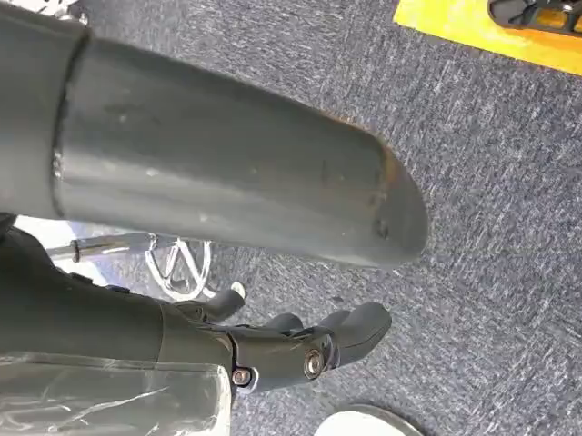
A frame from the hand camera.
Operator: I need to know: is point (505, 414) over 100 cm from the camera? Reply YES or NO.
Robot: NO.
Operator: Quick one: depth of point (149, 25)? Tell me briefly.
Robot: Point (149, 25) is at a depth of 107.8 cm.
Operator: Could you work out the distance between point (149, 25) and point (459, 113)? Tell me briefly.
Robot: Point (149, 25) and point (459, 113) sit about 89.6 cm from each other.
Operator: Distance of point (356, 53) from the lens? Tell me briefly.
Robot: The depth at point (356, 53) is 67.5 cm.
